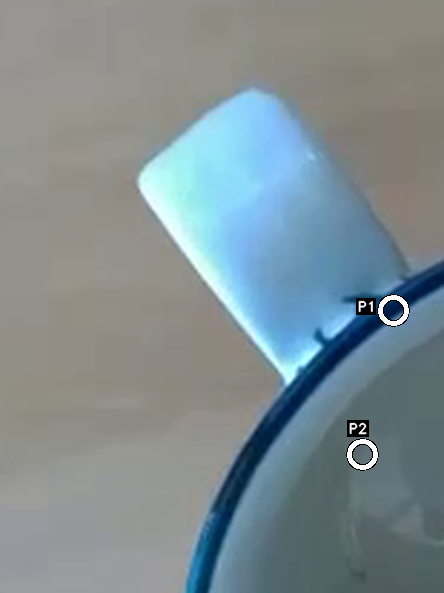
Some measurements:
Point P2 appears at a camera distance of 11.9 centimeters.
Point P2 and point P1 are 4.3 centimeters apart.
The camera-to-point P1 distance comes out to 8.0 centimeters.
